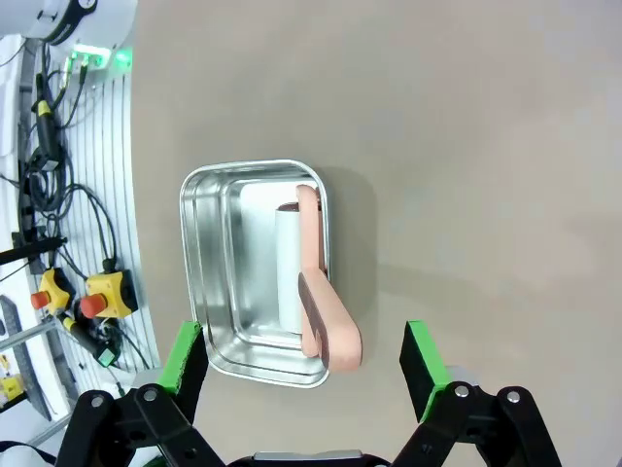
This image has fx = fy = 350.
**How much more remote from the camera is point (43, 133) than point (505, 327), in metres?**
0.281 meters

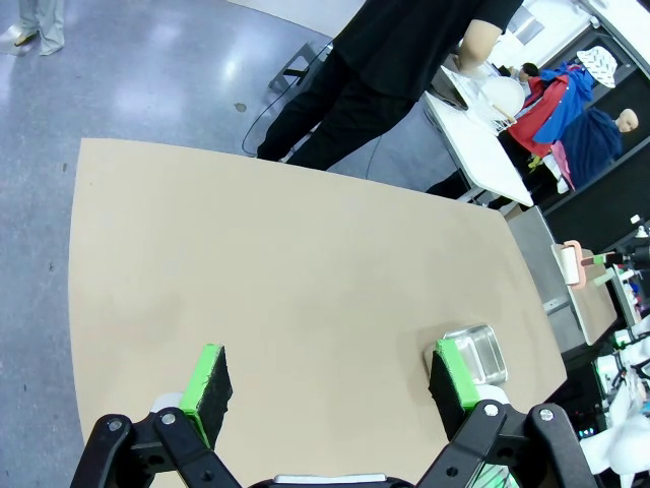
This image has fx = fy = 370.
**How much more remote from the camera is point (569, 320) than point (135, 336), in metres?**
1.362 meters

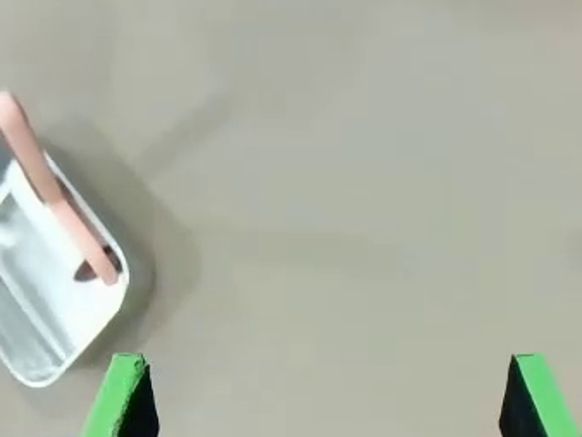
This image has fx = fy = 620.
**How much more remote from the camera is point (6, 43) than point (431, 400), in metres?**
0.134 meters

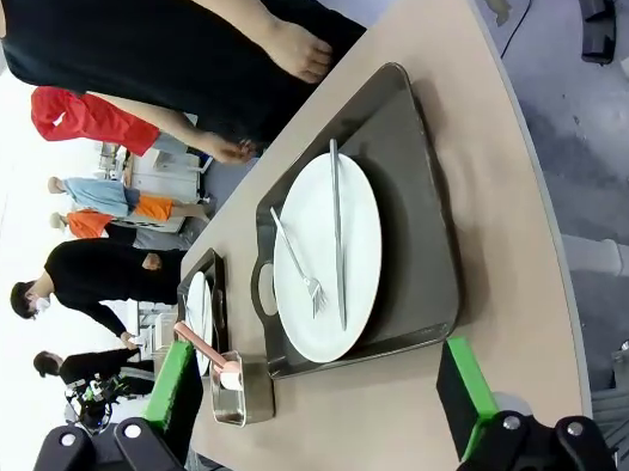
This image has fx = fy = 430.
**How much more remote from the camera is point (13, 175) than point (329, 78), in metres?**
2.663 meters

